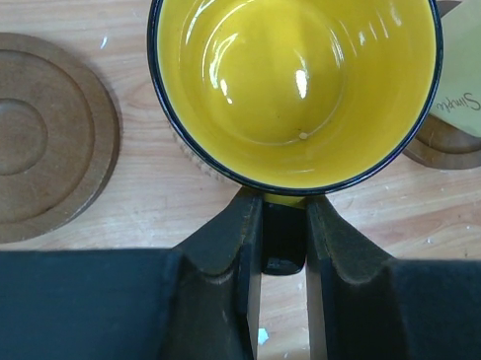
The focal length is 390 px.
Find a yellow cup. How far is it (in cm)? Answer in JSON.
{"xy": [295, 31], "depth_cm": 14.5}
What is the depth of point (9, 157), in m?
0.200
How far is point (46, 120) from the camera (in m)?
0.203
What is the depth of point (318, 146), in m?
0.143
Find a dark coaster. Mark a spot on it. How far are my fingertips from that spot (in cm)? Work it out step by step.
Where the fingertips would meet: pixel (285, 191), depth ≈ 14.9 cm
Dark coaster: pixel (42, 124), depth ≈ 20.4 cm
Ahead = object depth − fingertip depth = 20.4 − 14.9 = 5.5 cm
Right of the fingertips ≈ -13.0 cm
Down from the fingertips ≈ -2.9 cm
Total distance = √(ahead² + right² + down²) = √(5.5² + (-13.0)² + (-2.9)²) = 14.4 cm
